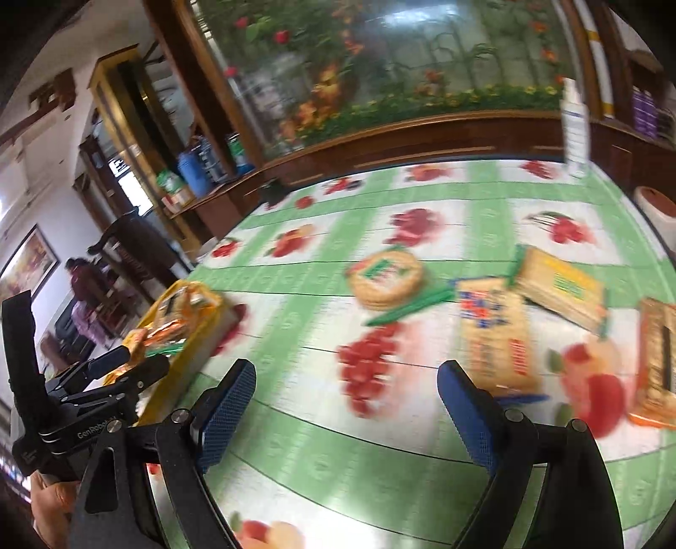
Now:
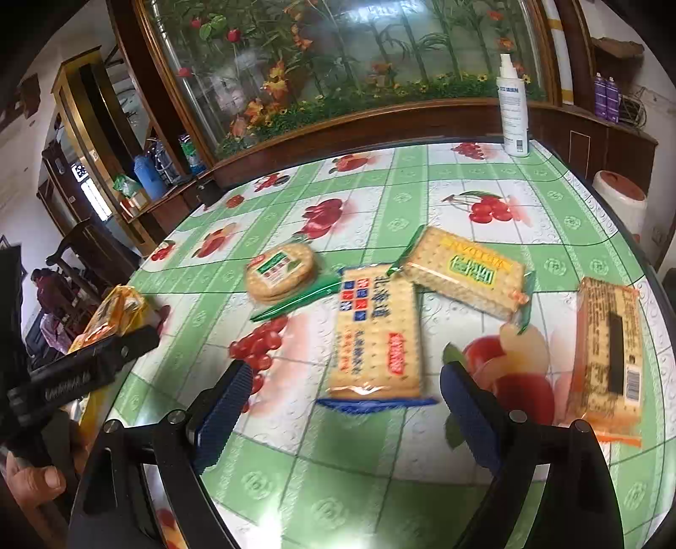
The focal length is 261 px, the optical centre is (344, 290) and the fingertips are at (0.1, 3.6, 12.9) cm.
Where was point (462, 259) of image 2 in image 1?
[560, 277]
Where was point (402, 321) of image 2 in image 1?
[521, 329]
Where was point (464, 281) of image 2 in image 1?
[565, 297]
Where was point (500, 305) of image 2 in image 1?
[590, 318]
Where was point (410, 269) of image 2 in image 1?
[523, 284]
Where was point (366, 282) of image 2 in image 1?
[482, 293]
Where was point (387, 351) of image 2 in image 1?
[511, 355]
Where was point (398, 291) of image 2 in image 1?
[513, 303]
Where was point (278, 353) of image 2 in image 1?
[399, 358]
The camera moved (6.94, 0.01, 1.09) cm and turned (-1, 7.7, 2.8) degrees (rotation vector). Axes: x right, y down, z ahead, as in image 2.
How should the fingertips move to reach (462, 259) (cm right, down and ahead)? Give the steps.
In image 1: (560, 277)
Lens distortion: too large to triangulate
Depth ≈ 16.6 cm
Right of the camera ≈ 8.1 cm
Down from the camera ≈ -2.2 cm
From the fingertips = (right, down, depth) - fingertips = (8.1, -2.2, 16.6) - (0.1, 3.6, 12.9) = (8.0, -5.8, 3.7) cm
Would the fingertips close on that exact spot? no
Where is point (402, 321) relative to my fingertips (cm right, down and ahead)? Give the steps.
In image 1: (521, 329)
Lens distortion: too large to triangulate
Depth ≈ 16.2 cm
Right of the camera = (x - centre x) * depth / focal length = (402 - 344) * 16.2 / 261 = 3.6 cm
Down from the camera = (y - centre y) * depth / focal length = (321 - 290) * 16.2 / 261 = 1.9 cm
From the fingertips = (right, down, depth) - fingertips = (3.6, 1.9, 16.2) - (0.1, 3.6, 12.9) = (3.5, -1.7, 3.3) cm
Would the fingertips close on that exact spot? no
